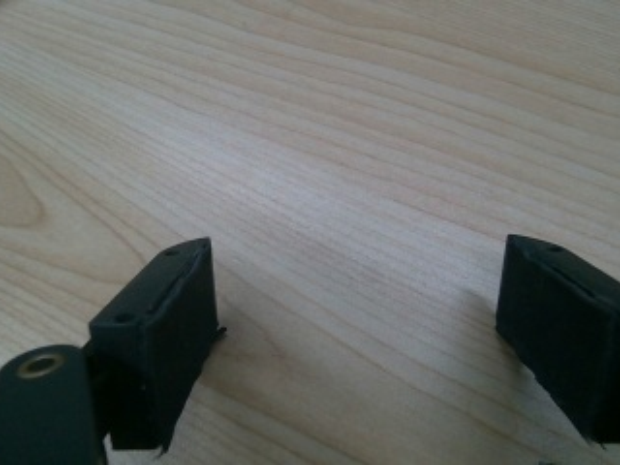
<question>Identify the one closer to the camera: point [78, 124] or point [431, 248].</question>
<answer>point [431, 248]</answer>
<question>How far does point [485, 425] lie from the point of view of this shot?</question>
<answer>around 93 millimeters</answer>
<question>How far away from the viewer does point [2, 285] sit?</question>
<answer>around 112 millimeters</answer>
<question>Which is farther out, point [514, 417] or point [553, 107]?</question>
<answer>point [553, 107]</answer>
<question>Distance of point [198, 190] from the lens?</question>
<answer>around 127 millimeters</answer>
